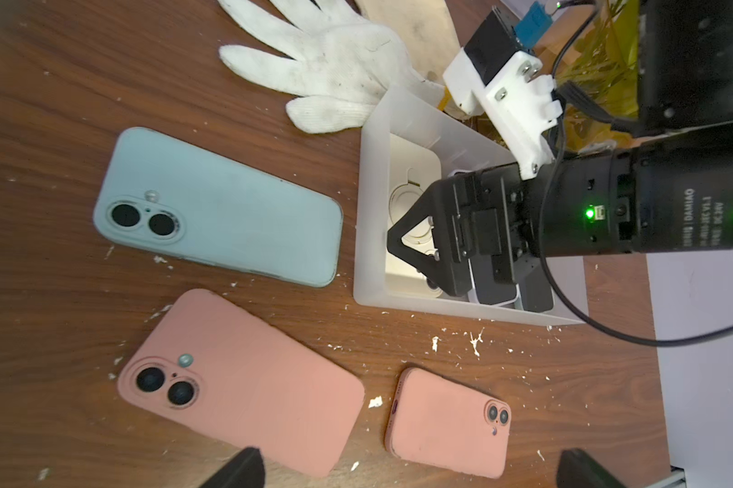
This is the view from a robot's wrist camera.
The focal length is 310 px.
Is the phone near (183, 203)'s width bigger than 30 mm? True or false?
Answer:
true
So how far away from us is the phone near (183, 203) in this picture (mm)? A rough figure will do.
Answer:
209
